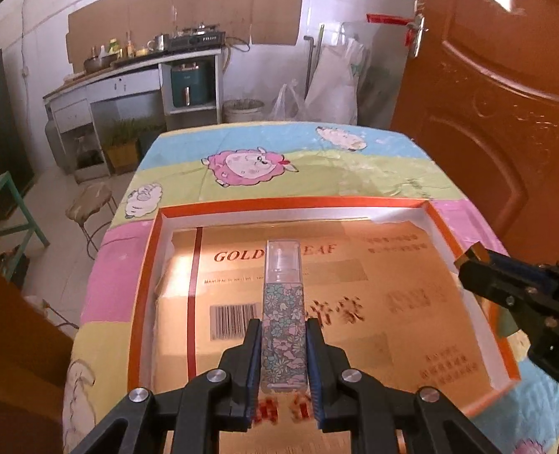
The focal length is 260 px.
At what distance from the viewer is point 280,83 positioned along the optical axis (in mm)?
1691

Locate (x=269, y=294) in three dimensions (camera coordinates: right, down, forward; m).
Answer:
(-0.005, 0.031, 0.118)

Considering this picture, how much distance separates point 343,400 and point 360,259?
0.596 ft

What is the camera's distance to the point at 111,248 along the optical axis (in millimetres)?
234

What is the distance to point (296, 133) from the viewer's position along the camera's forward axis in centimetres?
45.0

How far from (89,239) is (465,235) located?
145.7cm

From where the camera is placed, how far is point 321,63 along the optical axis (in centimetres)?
126.3

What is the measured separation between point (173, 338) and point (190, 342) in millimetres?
15

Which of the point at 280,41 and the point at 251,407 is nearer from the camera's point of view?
the point at 251,407

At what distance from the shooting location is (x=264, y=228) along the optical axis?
0.262 m

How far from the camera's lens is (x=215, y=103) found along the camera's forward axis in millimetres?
1417

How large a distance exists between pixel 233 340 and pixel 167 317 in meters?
0.058

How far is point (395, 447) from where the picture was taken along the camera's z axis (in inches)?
1.59

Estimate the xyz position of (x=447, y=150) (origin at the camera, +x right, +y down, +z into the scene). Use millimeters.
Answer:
(515, -257, 651)

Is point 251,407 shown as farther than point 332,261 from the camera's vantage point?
No

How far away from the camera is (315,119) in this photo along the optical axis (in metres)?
1.335

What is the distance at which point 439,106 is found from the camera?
64.5cm

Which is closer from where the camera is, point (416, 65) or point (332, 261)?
point (332, 261)

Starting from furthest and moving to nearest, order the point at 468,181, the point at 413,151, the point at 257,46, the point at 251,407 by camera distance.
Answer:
the point at 257,46 > the point at 468,181 > the point at 413,151 > the point at 251,407

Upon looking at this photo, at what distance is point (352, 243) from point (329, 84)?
1238mm

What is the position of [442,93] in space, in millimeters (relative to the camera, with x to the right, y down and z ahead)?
(506, -444, 615)

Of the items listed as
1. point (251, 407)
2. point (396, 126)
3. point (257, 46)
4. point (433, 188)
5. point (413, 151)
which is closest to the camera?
point (251, 407)

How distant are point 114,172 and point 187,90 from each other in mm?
760
